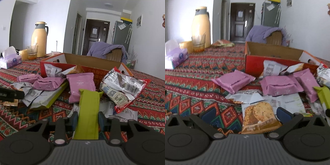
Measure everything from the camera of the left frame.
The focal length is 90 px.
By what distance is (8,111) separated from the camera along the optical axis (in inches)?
6.64

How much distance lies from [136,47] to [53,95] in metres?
2.295

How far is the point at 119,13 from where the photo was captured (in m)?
3.284

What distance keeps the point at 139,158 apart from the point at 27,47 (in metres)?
0.756

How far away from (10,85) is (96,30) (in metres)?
4.882

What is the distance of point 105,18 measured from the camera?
3.825m

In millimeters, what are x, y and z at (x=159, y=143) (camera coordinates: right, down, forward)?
(50, 39, 37)

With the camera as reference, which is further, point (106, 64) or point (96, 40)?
point (96, 40)

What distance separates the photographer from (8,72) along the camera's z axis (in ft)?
1.251

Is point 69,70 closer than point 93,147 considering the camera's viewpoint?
No

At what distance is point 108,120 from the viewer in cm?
9.1

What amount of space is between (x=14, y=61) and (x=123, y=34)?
121.37 inches

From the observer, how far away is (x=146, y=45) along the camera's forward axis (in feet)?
4.310

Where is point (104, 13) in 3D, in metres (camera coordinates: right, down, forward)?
(1.019, -3.453, 3.681)

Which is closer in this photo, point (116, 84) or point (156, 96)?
point (116, 84)

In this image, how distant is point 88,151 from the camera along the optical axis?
0.144 feet

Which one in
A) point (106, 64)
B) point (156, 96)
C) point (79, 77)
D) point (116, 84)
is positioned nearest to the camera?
point (116, 84)

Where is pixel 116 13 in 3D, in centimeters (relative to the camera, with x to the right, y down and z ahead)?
(147.3, -328.3, 331.6)

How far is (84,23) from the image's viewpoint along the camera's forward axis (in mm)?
4046

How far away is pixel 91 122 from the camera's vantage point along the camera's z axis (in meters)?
0.122

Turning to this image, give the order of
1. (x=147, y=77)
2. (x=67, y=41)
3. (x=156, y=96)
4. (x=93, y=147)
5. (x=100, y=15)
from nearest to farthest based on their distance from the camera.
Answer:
(x=93, y=147)
(x=156, y=96)
(x=147, y=77)
(x=67, y=41)
(x=100, y=15)

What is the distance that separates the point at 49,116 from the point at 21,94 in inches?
3.10

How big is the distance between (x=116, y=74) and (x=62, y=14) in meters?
3.088
